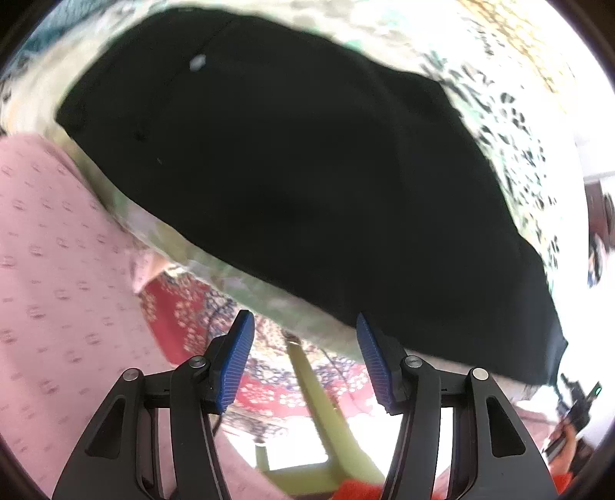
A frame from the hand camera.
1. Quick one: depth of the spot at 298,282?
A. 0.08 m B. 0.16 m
B
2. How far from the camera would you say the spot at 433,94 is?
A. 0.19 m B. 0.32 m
A
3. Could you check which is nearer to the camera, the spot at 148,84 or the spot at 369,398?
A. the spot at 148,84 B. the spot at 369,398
A
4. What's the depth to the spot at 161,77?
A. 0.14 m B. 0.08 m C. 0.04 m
A
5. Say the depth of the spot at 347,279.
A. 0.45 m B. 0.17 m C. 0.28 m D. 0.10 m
B
